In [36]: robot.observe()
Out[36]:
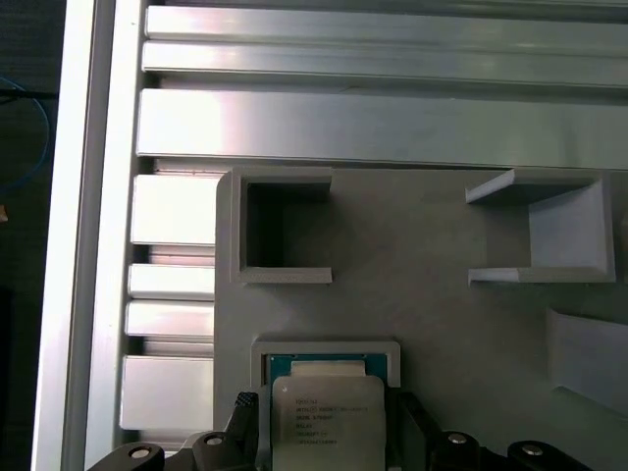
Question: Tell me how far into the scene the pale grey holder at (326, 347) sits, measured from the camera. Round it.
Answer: 15 centimeters.

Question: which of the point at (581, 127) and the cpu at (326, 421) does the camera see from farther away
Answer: The point at (581, 127).

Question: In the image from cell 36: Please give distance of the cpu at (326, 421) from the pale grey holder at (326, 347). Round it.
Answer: 3 centimeters.

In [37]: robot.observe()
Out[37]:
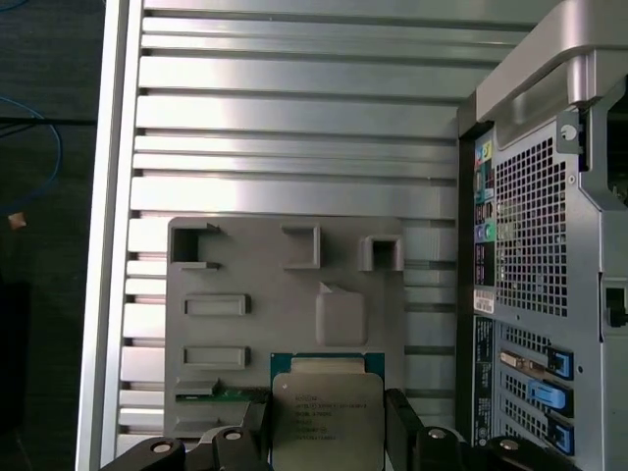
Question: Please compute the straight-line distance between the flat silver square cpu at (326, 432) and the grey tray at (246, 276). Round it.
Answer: 23 centimeters.

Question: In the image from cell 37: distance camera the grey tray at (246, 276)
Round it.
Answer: 36 centimeters.

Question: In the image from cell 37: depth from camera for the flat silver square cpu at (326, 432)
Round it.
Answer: 14 centimeters.

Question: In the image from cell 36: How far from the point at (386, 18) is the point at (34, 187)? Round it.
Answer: 117 centimeters.

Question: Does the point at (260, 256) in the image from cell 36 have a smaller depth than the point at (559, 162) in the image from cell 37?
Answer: Yes.

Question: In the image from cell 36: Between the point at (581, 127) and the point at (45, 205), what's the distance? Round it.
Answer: 121 centimeters.

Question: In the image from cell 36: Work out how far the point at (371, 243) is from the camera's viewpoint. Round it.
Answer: 17 centimeters.

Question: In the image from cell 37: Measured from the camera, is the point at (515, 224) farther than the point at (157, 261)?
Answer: No.

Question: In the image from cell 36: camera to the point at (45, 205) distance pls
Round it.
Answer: 104 centimeters.

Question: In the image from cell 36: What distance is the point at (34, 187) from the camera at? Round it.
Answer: 104 centimeters.

